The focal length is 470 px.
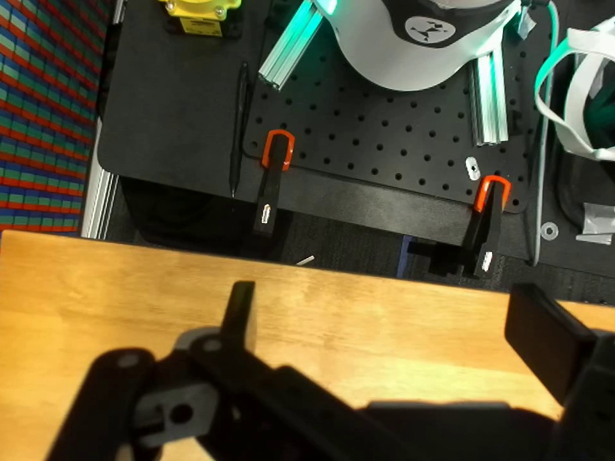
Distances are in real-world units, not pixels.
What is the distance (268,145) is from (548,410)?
13.93 inches

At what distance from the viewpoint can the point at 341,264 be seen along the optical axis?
1.25m

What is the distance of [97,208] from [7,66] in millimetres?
379

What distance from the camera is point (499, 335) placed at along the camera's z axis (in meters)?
0.41

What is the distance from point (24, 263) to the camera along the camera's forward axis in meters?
0.39

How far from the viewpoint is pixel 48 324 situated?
38.6 centimetres

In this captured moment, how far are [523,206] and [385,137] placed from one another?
0.16m

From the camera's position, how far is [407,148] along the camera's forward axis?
0.49 meters

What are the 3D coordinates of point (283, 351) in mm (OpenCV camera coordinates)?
(-20, 102, 396)

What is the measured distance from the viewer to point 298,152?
0.49 metres

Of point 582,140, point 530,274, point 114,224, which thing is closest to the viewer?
point 582,140

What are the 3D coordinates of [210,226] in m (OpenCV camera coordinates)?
(-0.198, -0.007, 0.954)

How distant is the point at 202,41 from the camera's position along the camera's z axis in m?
0.49

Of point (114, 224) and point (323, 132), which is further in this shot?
point (114, 224)

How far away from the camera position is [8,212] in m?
0.64

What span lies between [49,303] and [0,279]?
0.149ft

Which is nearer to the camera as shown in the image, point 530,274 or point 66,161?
point 66,161

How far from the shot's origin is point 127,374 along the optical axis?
0.10 m

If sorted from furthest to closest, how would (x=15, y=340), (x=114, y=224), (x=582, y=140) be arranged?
(x=114, y=224) → (x=582, y=140) → (x=15, y=340)

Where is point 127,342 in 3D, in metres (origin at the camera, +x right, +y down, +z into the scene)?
(-0.151, 0.095, 0.391)

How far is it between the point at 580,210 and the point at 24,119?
70.6 centimetres

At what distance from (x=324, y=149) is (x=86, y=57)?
20.87 inches

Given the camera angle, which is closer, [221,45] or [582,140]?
[582,140]
